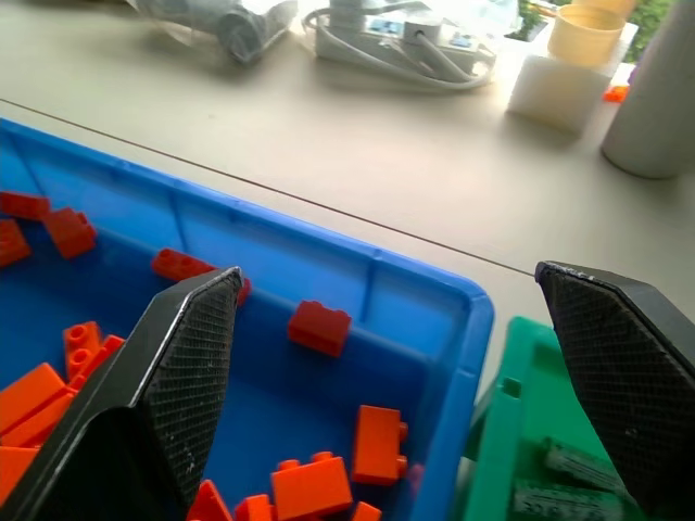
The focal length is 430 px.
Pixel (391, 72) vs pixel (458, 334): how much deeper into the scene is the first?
0.248 metres
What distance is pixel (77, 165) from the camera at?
0.236 metres
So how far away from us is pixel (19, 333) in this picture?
0.224 metres
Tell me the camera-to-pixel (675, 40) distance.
0.307 metres
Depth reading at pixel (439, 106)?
0.417 metres
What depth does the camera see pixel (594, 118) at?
0.421 metres
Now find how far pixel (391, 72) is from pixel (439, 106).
0.063 metres
